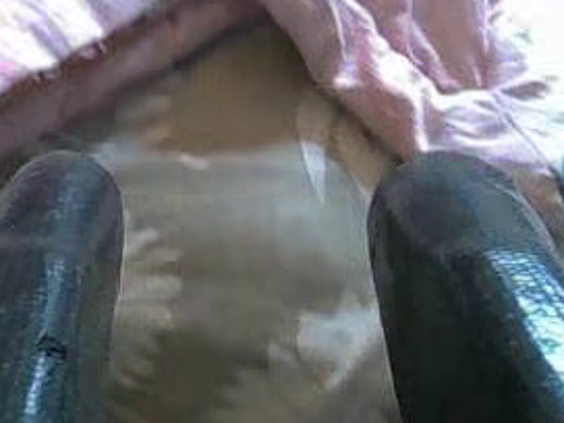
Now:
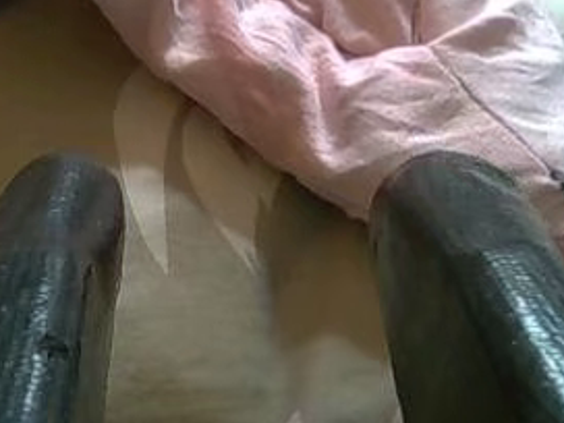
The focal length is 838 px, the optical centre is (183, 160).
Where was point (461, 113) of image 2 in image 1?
[503, 131]
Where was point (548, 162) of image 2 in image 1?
[550, 163]
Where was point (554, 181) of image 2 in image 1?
[552, 174]
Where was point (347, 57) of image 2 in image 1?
[440, 92]
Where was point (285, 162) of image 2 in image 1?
[397, 148]
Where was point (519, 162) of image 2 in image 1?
[532, 161]
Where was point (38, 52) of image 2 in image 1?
[251, 71]
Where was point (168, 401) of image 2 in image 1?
[318, 271]
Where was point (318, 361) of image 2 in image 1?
hidden
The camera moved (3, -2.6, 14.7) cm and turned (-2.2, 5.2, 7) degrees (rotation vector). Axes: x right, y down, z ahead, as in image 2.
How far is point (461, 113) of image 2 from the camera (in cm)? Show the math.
Same point in image 1: (503, 131)
Lens distortion: small
Without the rotation = (503, 131) rotated by (2.2, -5.2, -7) degrees = (412, 67)
Shift in x = 412 - 461 = -49 px
Pixels from centre = 412 - 183 = 229 px
Depth = (focal length × move right - pixels from centre × move ahead) / shift = (838 × 3 - 229 × 14.7) / (-49) = (2514 - 3366.3) / (-49) = -852.3 / (-49) = 17.4 cm
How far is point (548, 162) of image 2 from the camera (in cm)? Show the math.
Same point in image 1: (550, 163)
Lens distortion: small
Without the rotation = (550, 163) rotated by (2.2, -5.2, -7) degrees = (459, 93)
Shift in x = 459 - 548 = -89 px
Pixels from centre = 459 - 183 = 276 px
Depth = (focal length × move right - pixels from centre × move ahead) / shift = (838 × 3 - 276 × 14.7) / (-89) = (2514 - 4057.2) / (-89) = -1543.2 / (-89) = 17.3 cm
